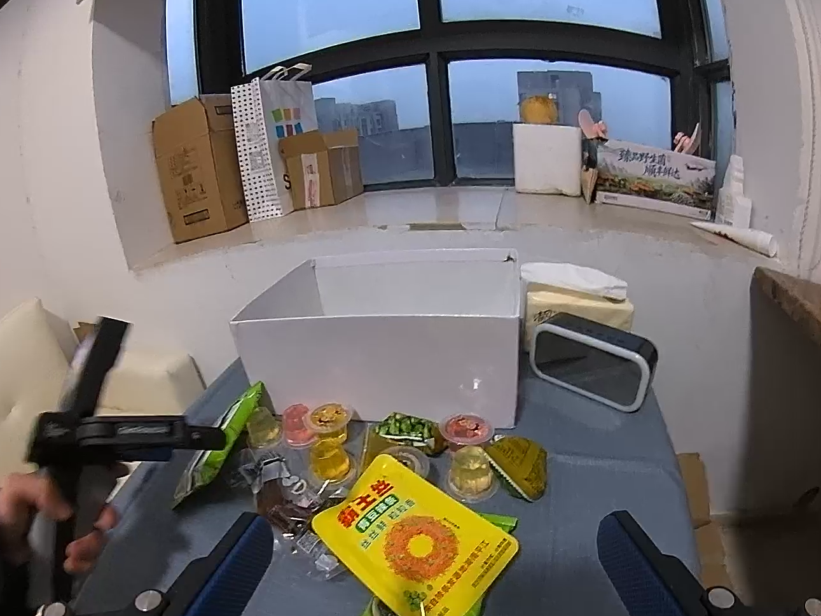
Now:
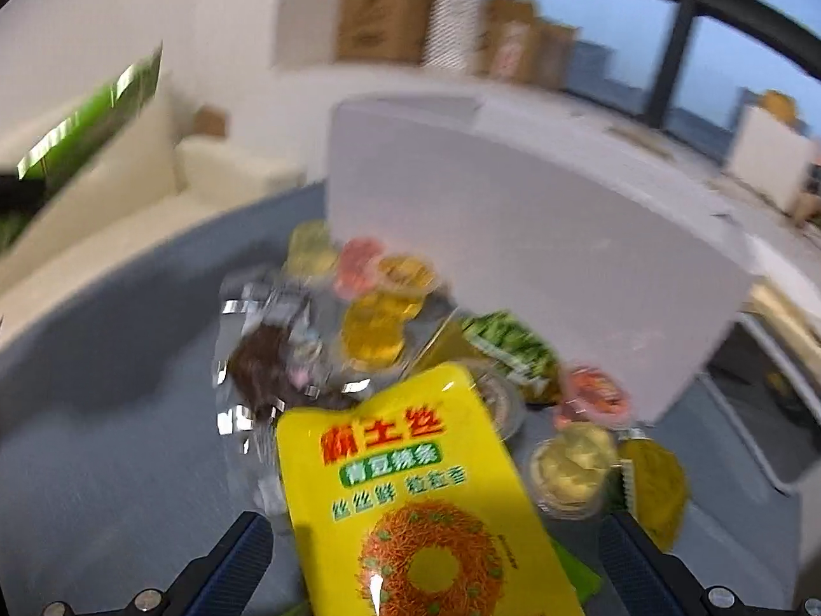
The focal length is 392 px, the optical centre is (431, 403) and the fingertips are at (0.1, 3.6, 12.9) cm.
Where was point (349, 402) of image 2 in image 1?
[338, 499]
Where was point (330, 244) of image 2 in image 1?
[273, 418]
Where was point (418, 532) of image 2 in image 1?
[405, 533]
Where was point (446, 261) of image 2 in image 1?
[347, 400]
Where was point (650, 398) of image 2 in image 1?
[496, 414]
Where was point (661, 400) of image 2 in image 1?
[507, 410]
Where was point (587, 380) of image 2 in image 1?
[457, 424]
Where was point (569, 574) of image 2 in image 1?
[492, 521]
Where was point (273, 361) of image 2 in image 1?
[283, 501]
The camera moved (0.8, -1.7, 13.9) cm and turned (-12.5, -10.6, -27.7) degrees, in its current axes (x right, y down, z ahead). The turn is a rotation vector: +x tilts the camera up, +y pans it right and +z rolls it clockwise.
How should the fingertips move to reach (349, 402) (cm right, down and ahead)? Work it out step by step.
Same point in image 1: (338, 499)
Lens distortion: too large to triangulate
Depth by eye ≈ 18.6 cm
Right of the camera = (x - centre x) · depth / focal length = (349 - 431) · 18.6 / 392 = -3.9 cm
Down from the camera = (y - centre y) · depth / focal length = (402 - 403) · 18.6 / 392 = 0.0 cm
Offset = (right, down, depth) - fingertips = (-3.9, 0.0, 18.6) - (0.1, 3.6, 12.9) = (-4.0, -3.6, 5.7) cm
Is that point where the fingertips would close? no
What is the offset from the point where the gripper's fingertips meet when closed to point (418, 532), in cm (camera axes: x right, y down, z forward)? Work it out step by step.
Same point in image 1: (405, 533)
Lens distortion: small
With the camera's turn undone = (405, 533) rotated by (12.5, 10.6, 27.7) degrees = (440, 437)
Disparity in y = 437 - 532 = -95 px
Pixels from centre = 437 - 403 = 34 px
Depth = (focal length · move down - pixels from centre · move ahead) / disparity = (392 · (-1.7) - 34 · 13.9) / (-95) = (-666.4 - 472.6) / (-95) = -1139 / (-95) = 12.0 cm
Right of the camera ≈ -0.4 cm
Down from the camera ≈ 4.1 cm
Offset = (right, down, depth) - fingertips = (-0.4, 4.1, 12.0) - (0.1, 3.6, 12.9) = (-0.5, 0.5, -0.9) cm
Is that point where the fingertips would close? yes
